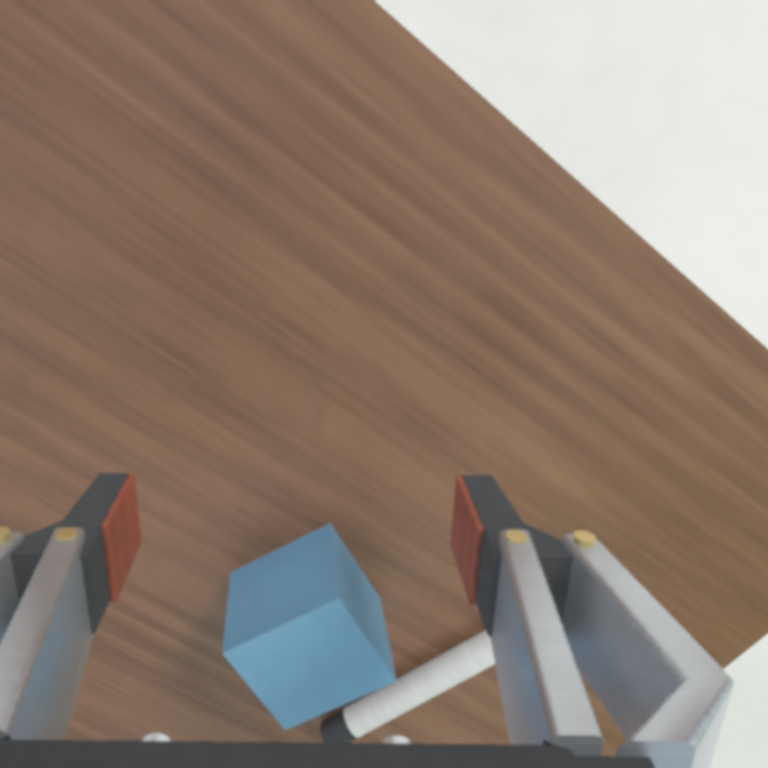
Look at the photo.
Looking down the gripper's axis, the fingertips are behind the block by 0.010 meters.
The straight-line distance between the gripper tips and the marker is 0.125 meters.
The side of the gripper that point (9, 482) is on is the left.
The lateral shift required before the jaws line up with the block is 0.003 meters right.
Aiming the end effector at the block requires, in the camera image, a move down.
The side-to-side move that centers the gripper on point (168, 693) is 0.054 meters left.
